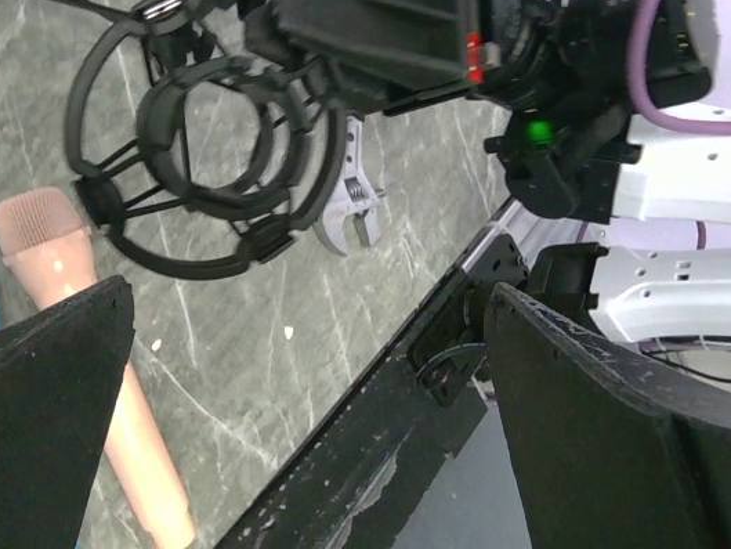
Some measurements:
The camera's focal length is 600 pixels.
Operator: In a depth image where larger numbers mean farther from the camera, which would have the smaller value, the microphone seen at <43, 234> or the wrench seen at <357, 199>?
Robot: The microphone
Operator: From the camera's view, is it untrue that the wrench seen at <357, 199> is not to the left of the microphone seen at <43, 234>?
Robot: No
Operator: Pulled directly away from the camera, would the microphone seen at <43, 234> lead the way ahead of the wrench seen at <357, 199>?
Robot: No
Operator: To increase the gap between the wrench seen at <357, 199> and the microphone seen at <43, 234> by moving only the wrench seen at <357, 199>, do I sweep it left or right in the image?
Robot: Right
